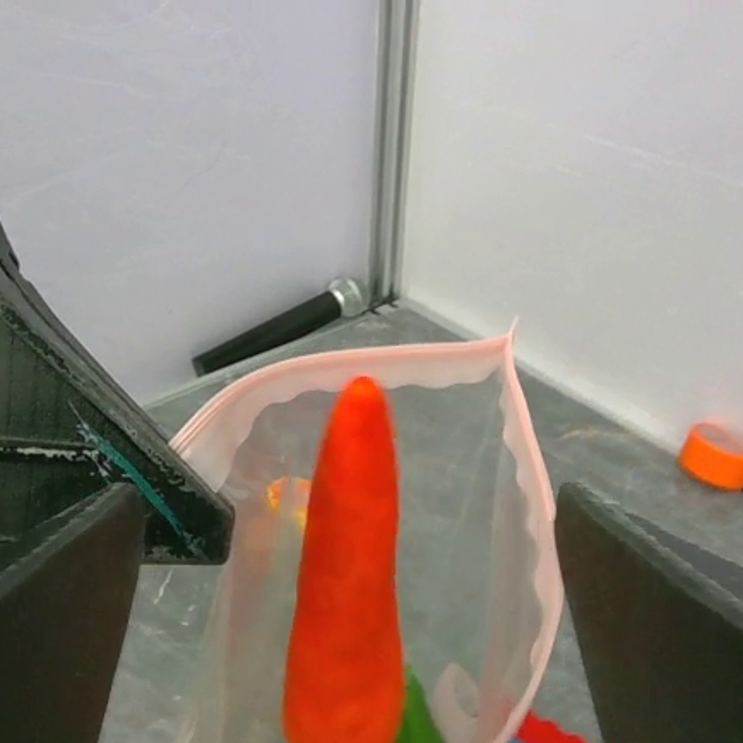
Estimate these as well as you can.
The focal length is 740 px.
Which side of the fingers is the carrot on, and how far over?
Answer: 0.1 centimetres left
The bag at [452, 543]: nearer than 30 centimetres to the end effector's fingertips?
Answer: nope
